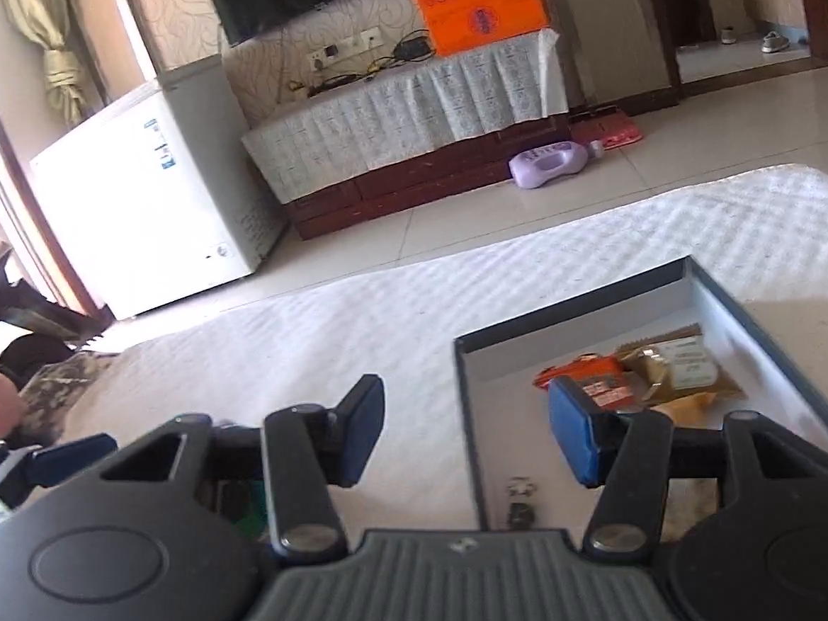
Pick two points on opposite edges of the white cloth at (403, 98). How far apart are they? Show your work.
Actual size ≈ 32.6 cm
Opposite edges: (394, 68), (422, 154)
Apparent size = √((422 - 394)² + (154 - 68)²) = 90 px
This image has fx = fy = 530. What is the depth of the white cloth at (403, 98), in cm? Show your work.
Depth = focal length × actual size / apparent size = 530 × 32.6 / 90 = 192.0 cm
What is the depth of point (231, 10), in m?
1.919
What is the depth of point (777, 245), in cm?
36.5
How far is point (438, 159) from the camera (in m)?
1.896
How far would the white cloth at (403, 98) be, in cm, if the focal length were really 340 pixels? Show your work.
Depth = focal length × actual size / apparent size = 340 × 32.6 / 90 = 123.2 cm
